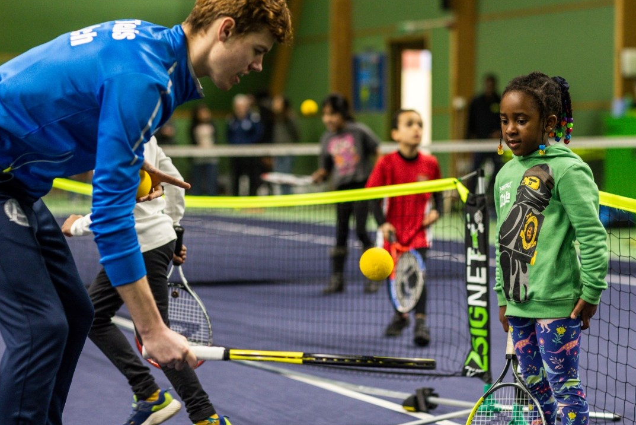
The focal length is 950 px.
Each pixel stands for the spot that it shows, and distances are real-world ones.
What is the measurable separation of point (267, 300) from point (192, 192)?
8.89m

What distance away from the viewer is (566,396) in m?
3.55

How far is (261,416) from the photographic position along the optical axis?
4927mm

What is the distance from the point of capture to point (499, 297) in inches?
150

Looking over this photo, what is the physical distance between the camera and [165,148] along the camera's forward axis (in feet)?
48.4

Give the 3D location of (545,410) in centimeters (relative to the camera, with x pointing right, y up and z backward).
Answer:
(91, -79, -383)

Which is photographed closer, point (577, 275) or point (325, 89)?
point (577, 275)

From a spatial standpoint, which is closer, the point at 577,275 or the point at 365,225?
the point at 577,275

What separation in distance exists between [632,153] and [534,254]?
10.2 metres

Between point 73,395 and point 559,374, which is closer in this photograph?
point 559,374

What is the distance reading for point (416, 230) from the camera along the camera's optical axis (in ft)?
21.9

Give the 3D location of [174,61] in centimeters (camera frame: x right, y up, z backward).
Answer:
(-40, 42, -266)

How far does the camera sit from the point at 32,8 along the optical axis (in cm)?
2062

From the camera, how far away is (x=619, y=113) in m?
14.2

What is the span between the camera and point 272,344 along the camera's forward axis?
661 cm

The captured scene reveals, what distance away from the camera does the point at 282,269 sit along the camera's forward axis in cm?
1021

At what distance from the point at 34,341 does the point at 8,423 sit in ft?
0.83

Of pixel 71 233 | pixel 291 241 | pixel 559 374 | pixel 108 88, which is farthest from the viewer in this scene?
pixel 291 241

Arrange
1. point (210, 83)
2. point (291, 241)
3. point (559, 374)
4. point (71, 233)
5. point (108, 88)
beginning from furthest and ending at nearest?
point (210, 83), point (291, 241), point (71, 233), point (559, 374), point (108, 88)

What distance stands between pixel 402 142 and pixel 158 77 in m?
4.57

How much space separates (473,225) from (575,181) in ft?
4.14

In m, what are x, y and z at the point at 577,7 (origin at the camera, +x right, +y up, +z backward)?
(4.23, 3.34, -15.47)

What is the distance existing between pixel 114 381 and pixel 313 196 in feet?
5.45
